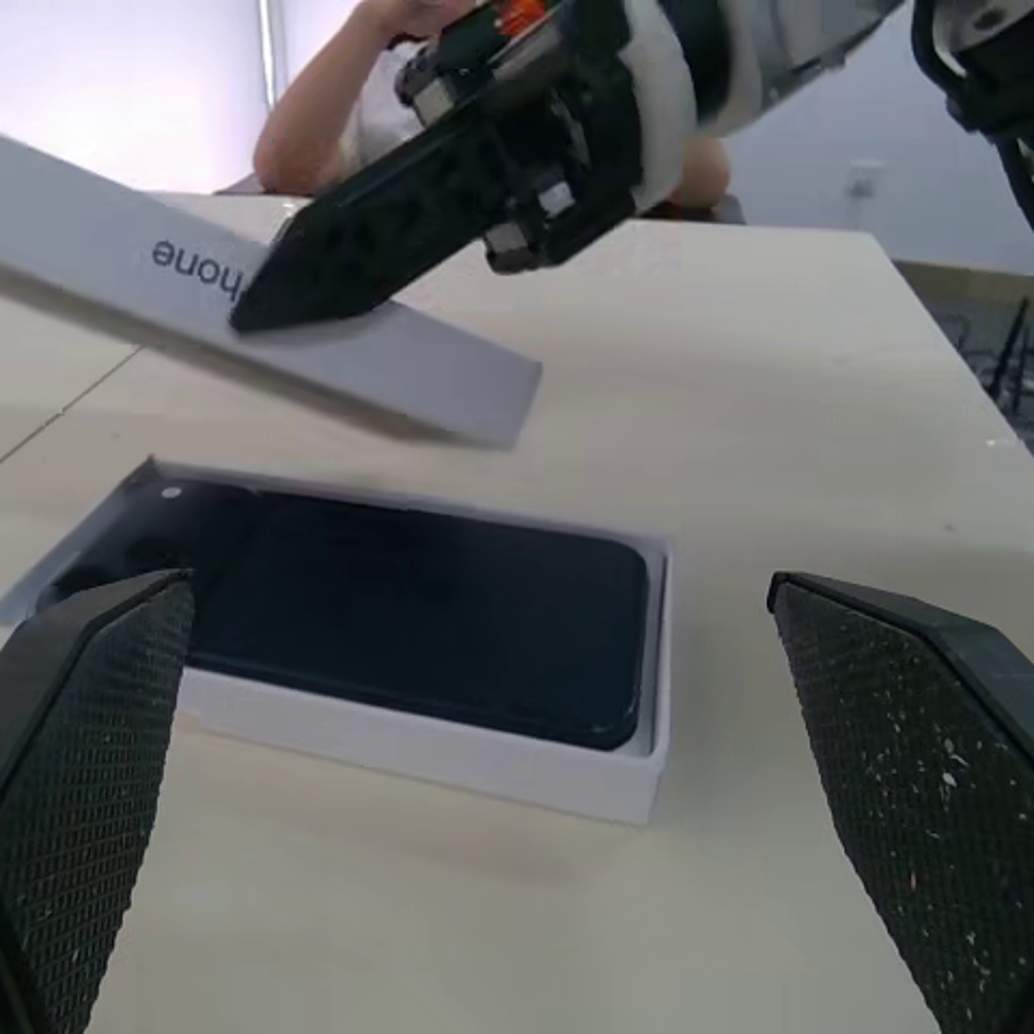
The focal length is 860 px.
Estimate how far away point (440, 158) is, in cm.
19.0
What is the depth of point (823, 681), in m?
0.093
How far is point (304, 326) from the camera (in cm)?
21.0
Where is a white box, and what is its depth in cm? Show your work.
Position in the image: (108, 227)
Edges: (133, 312), (176, 209)
Size in pixels = √((176 - 133)² + (312 - 209)²) = 112 px
Physical size ≈ 2.5 cm
Distance = focal length × physical size / size in pixels = 860 × 2.5 / 112 = 19.2 cm
